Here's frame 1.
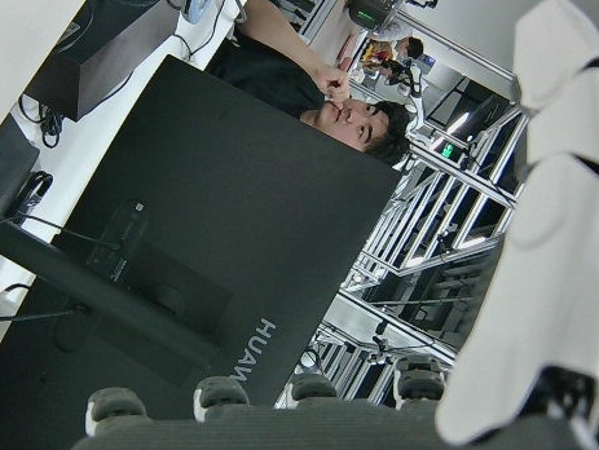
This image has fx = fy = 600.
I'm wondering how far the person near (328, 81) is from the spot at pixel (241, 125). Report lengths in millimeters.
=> Around 881mm
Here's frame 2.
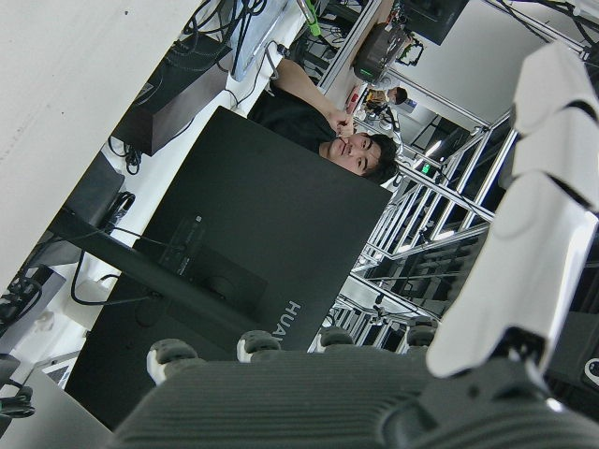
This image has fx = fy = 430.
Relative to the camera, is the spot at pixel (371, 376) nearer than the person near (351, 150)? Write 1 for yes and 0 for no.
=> 1
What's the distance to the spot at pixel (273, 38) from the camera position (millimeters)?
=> Around 1100mm
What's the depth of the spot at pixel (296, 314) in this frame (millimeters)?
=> Around 650mm
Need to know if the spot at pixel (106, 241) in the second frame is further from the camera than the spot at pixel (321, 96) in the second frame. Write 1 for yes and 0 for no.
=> 0
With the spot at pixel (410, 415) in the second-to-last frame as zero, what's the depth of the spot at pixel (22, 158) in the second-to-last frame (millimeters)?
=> Around 573mm
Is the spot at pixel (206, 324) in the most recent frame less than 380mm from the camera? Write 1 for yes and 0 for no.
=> 0
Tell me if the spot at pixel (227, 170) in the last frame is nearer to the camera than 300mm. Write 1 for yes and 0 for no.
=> 0
